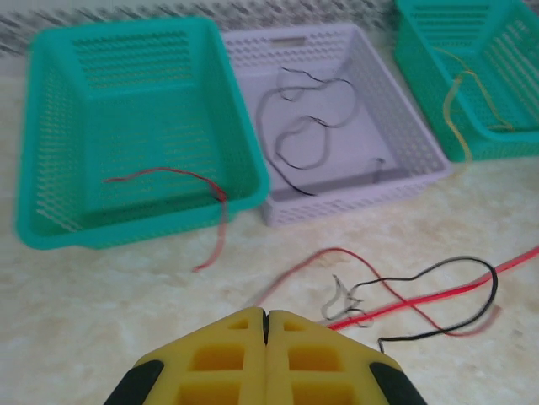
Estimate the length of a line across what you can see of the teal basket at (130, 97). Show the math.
Actual span ≈ 25.9 cm
Edges: (23, 145), (248, 116)
Span in the image = √((248 − 23)² + (145 − 116)²) = 227 px
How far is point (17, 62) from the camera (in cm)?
54.2
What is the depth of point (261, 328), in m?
0.078
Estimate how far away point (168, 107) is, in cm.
55.1
